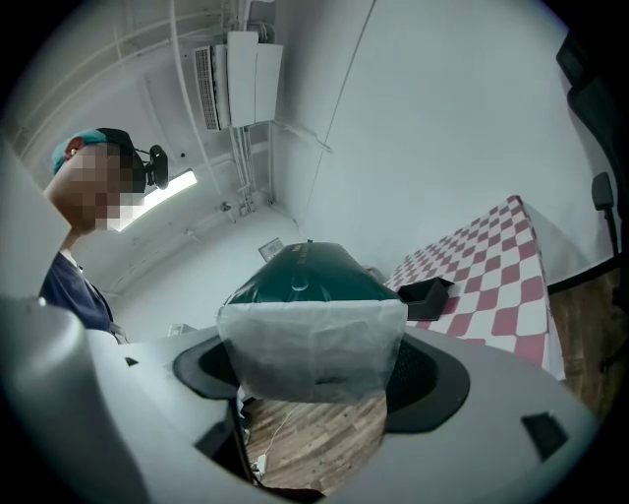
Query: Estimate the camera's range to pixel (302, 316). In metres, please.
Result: 0.078
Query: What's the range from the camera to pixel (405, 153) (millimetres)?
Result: 824
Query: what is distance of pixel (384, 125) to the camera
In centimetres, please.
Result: 80.8
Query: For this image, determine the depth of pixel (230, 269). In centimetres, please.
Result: 246.4
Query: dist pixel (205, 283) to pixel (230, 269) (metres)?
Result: 0.519
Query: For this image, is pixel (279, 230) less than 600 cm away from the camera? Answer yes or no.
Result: yes
